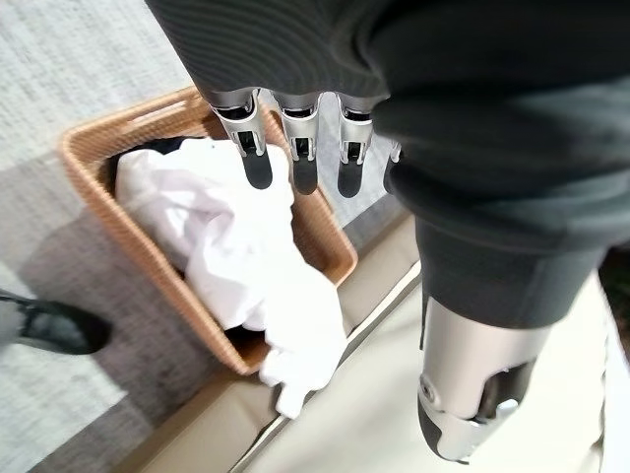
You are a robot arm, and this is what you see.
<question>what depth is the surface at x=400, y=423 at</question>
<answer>around 0.407 meters</answer>
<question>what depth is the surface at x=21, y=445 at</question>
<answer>around 0.469 meters</answer>
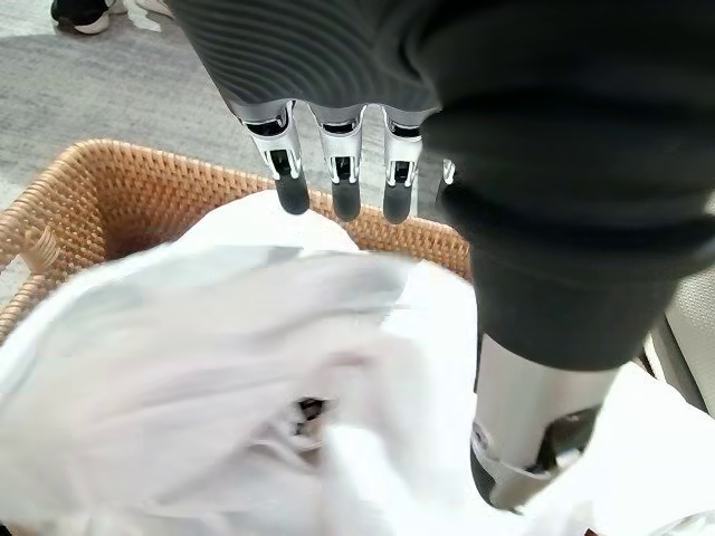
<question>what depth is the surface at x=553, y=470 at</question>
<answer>around 0.080 meters</answer>
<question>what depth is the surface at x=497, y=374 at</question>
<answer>around 0.074 meters</answer>
